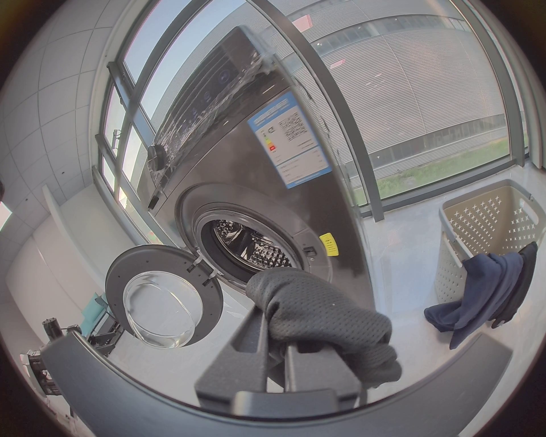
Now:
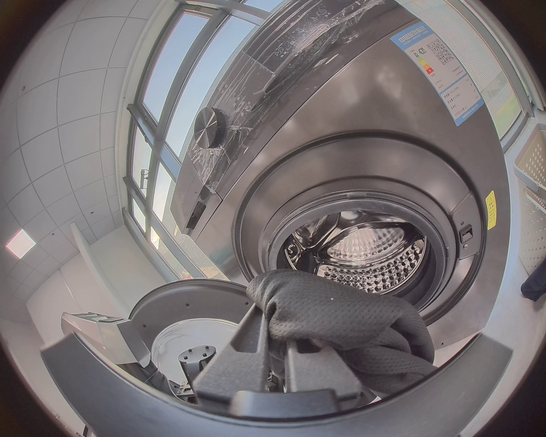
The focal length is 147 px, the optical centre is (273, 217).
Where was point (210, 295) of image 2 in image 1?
[161, 256]
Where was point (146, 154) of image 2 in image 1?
[120, 114]
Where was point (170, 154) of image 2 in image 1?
[143, 117]
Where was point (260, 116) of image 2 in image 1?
[180, 161]
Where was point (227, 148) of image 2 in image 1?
[165, 172]
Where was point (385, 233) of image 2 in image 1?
hidden
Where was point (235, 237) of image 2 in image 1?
[177, 220]
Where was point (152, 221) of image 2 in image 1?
[121, 181]
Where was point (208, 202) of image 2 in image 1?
[159, 196]
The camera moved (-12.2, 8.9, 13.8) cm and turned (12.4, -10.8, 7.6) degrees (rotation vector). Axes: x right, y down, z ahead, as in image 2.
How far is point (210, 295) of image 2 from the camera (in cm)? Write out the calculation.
Match in image 1: (161, 256)
Lens distortion: too large to triangulate
Estimated depth ≈ 27.6 cm
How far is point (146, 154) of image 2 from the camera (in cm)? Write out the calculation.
Match in image 1: (120, 114)
Lens distortion: too large to triangulate
Estimated depth ≈ 148.0 cm
